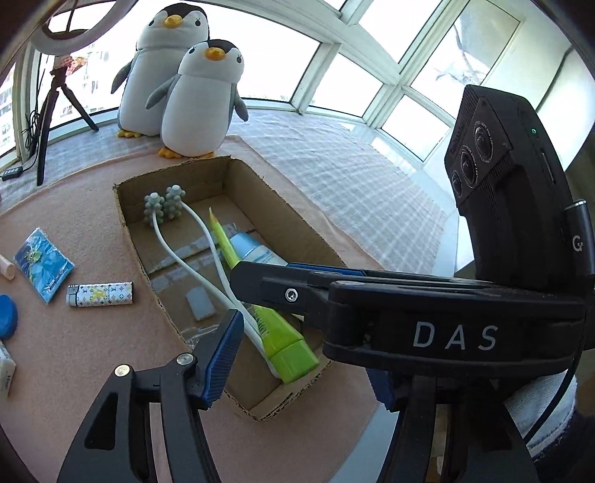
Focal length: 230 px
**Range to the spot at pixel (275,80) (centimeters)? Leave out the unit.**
62.2

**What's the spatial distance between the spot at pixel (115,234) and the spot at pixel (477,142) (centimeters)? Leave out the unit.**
33.1

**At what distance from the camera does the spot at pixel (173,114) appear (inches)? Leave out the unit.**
10.4

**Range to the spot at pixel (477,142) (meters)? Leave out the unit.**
0.070

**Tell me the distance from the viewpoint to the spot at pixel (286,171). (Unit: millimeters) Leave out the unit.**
439

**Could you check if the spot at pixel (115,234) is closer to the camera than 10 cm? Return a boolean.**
false

